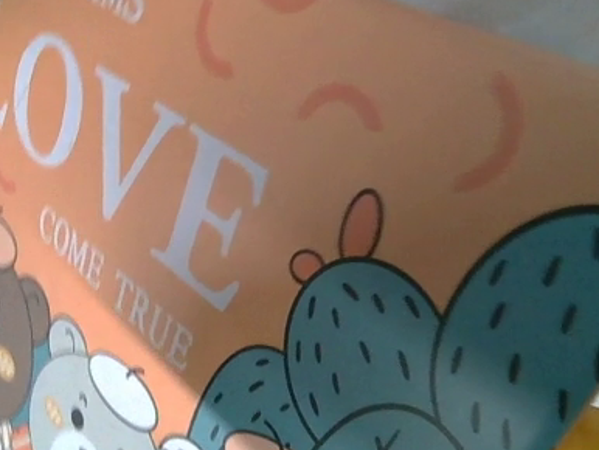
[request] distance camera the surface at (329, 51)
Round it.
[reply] 7 centimeters
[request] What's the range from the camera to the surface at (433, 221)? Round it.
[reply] 7 centimeters
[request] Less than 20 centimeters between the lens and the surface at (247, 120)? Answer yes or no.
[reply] yes
